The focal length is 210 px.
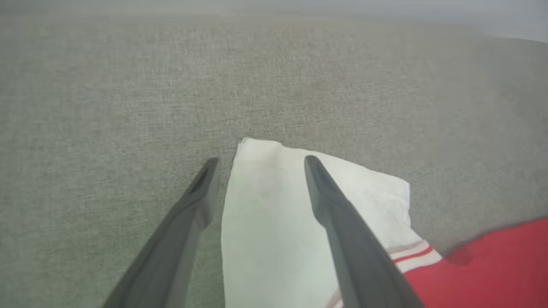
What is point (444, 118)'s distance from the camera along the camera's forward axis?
22.1 centimetres

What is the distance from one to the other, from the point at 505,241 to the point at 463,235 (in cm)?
5.1

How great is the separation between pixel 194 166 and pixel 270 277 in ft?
0.304

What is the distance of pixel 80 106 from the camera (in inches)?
5.60

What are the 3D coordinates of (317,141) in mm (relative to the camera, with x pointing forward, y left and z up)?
(176, -37, 4)

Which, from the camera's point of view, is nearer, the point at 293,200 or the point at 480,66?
the point at 293,200

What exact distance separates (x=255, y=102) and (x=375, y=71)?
0.134 metres

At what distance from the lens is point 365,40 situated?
0.750ft

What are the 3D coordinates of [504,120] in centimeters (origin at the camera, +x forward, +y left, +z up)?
(25.0, -29.0, 3.2)

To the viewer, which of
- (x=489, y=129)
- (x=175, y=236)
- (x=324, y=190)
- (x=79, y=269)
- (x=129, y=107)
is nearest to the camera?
(x=175, y=236)

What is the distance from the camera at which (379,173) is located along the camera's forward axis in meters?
0.181

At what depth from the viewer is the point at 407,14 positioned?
1.222 feet

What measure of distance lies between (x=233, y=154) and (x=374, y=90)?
0.501 feet

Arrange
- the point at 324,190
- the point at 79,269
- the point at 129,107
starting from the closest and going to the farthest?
1. the point at 324,190
2. the point at 79,269
3. the point at 129,107

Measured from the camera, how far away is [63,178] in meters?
0.127

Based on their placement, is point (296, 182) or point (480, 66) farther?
point (480, 66)

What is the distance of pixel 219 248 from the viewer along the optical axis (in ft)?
0.453

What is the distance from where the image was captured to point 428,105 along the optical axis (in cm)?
22.0

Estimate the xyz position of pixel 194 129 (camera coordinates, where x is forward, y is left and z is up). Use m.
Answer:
(0.156, 0.058, 0.013)

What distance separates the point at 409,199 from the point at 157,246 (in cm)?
19.6

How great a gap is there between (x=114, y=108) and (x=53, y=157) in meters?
0.048

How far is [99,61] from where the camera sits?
155 millimetres

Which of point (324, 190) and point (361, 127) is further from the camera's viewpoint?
point (361, 127)
